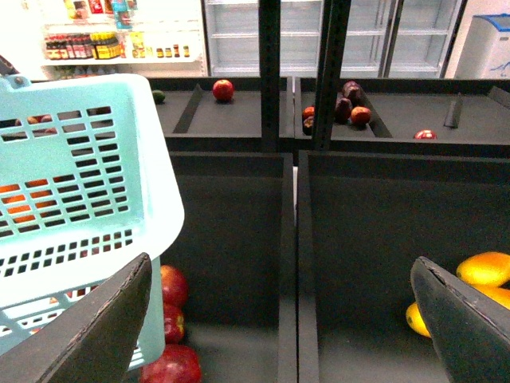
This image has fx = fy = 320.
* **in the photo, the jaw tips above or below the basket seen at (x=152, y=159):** below
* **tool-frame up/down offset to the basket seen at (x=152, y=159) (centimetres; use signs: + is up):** -2.6
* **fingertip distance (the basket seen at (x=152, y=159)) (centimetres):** 16.7
